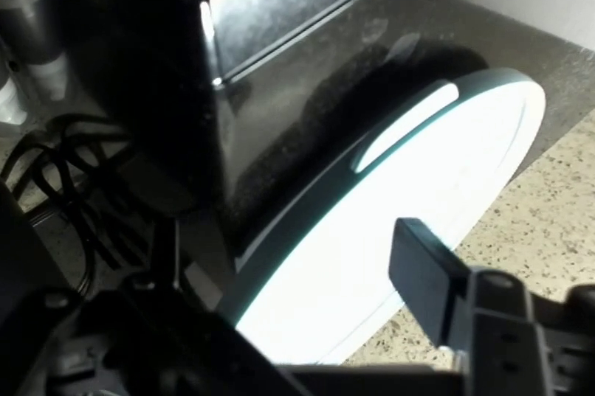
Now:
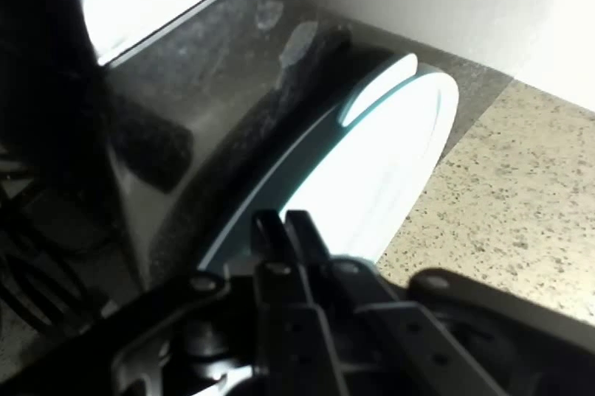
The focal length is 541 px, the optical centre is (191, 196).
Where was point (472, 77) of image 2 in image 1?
[583, 75]
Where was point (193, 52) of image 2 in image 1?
[302, 67]
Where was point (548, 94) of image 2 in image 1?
out of view
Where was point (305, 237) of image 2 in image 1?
moved
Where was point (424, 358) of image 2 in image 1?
on the gripper
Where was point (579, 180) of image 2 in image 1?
out of view
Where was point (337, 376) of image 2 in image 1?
on the gripper
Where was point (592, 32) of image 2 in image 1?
out of view
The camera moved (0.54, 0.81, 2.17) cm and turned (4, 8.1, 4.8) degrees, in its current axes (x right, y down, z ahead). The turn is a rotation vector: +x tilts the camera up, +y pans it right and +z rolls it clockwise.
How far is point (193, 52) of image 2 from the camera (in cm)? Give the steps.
Match in image 1: (302, 67)
Lens distortion: small
Without the rotation = (302, 67) rotated by (-4, -8.1, -4.8) degrees = (214, 103)
Disparity in y = 103 - 52 = 51 px
Pixels from centre = 103 - 196 = -93 px
Depth = (focal length × move down - pixels from centre × move ahead) / disparity = (541 × 0.81 - (-93) × 2.17) / 51 = (438.21 - (-201.81)) / 51 = 640.02 / 51 = 12.5 cm
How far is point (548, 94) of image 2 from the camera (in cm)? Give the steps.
Match in image 1: out of view, so can't triangulate
Depth by eye ≈ 57.5 cm
